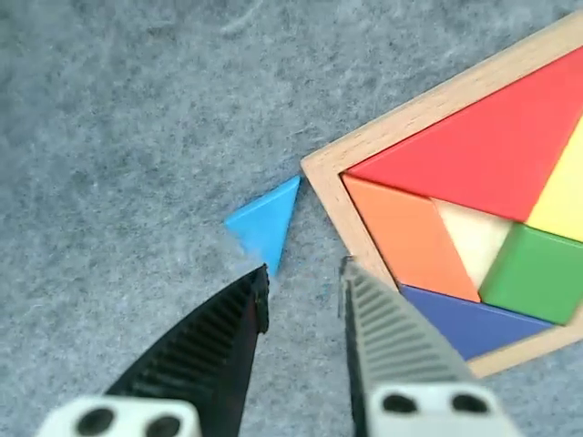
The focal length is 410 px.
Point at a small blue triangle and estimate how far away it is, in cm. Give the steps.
Pixel: (266, 223)
Opposite edges: (235, 212), (288, 226)
Span in pixels = sqrt((288 - 235)^2 + (226 - 212)^2) = 55 px
Physical span: about 2.2 cm
Depth = focal length * physical span / span in pixels = 410 * 2.2 / 55 = 16.4 cm
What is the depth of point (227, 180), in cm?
16.2
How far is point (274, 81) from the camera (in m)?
0.15
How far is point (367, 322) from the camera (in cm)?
10.0
